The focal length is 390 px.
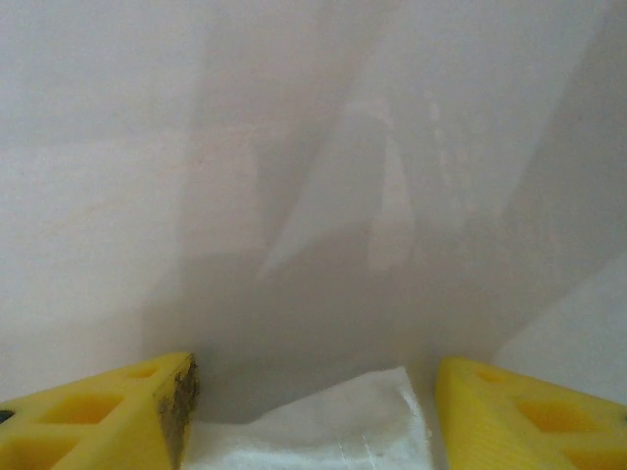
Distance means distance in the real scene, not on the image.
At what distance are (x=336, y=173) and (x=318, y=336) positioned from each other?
0.039 m

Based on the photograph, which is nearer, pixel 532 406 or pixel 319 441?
pixel 532 406

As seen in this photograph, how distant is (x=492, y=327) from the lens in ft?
0.301

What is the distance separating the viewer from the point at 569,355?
3.65 inches

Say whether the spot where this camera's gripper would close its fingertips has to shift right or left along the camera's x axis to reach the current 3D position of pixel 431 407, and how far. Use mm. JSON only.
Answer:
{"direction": "right", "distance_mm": 28}

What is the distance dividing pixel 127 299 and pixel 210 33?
0.063 metres

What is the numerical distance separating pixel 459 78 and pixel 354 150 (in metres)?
0.027

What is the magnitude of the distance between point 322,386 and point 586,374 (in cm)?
6.5

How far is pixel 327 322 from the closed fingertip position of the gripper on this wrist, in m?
0.013

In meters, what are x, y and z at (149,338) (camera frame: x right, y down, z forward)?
(-0.039, 0.025, 0.093)

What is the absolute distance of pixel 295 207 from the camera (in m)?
0.087

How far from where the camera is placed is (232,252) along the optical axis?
0.089 meters

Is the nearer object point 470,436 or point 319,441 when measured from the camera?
point 470,436

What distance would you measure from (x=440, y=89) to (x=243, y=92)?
1.68 inches

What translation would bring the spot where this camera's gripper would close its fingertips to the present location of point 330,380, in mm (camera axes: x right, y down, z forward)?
(3, 2, 1)

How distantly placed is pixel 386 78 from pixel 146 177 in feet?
0.189

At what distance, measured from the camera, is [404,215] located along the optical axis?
8.7 centimetres

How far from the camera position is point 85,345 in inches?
3.67

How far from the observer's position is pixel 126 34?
0.269ft

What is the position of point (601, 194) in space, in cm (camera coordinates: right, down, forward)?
(6.5, -0.9, 8.6)

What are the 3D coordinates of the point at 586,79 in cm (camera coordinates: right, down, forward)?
(5.9, -3.3, 8.2)

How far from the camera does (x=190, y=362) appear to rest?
90 mm

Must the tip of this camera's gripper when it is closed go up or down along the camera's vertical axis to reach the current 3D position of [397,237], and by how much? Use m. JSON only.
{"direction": "up", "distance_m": 0.033}

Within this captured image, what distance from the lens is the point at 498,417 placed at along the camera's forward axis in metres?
0.064
